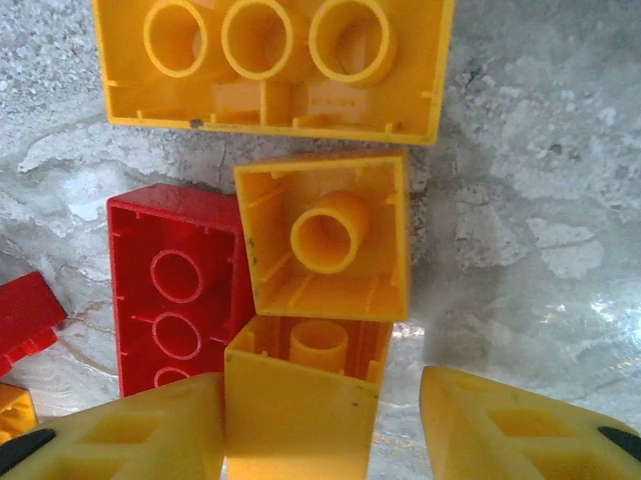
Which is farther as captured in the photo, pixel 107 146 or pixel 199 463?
pixel 107 146

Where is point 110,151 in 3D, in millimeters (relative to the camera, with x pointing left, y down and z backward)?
(59, -25, -108)

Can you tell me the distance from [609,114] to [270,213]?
7.0cm

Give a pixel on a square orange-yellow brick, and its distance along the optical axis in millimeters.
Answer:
(326,235), 86 millimeters

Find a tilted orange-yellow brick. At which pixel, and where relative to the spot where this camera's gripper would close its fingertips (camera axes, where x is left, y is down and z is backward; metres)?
(301, 420), offset (0.005, 0.000, 0.016)

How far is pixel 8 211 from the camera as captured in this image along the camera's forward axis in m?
0.126

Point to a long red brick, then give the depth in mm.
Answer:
(175, 290), 91 mm

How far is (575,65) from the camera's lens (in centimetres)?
7.4

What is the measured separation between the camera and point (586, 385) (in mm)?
93

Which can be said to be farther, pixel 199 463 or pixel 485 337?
pixel 485 337

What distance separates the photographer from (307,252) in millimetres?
79

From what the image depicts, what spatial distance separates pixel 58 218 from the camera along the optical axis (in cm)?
12.1

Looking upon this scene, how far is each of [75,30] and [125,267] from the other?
6.3cm

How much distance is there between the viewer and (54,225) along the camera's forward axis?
122mm

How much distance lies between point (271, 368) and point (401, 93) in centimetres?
5.9

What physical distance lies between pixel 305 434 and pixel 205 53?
7.5cm

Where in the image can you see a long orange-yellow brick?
(270, 65)

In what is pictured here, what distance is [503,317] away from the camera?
3.66 inches

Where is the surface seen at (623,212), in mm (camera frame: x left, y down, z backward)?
(-62, -6, -79)

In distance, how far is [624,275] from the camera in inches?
3.27

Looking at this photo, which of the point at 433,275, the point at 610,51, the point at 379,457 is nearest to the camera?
the point at 610,51
